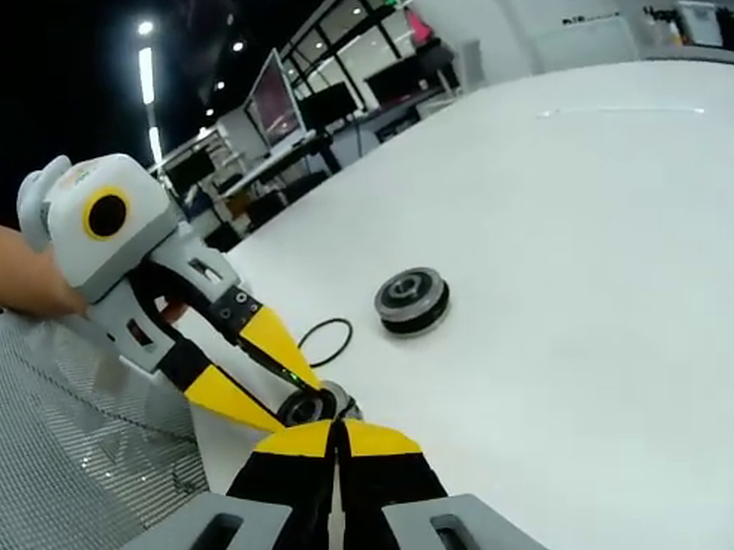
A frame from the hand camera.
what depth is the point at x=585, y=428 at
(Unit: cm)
8.6 cm.
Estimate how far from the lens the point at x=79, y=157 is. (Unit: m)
2.544 m.
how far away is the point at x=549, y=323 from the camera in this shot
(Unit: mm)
134 mm.
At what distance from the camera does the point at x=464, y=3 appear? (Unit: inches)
57.8 in.
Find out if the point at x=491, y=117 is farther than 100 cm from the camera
No.
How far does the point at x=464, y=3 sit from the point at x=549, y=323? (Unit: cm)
234.7 cm.
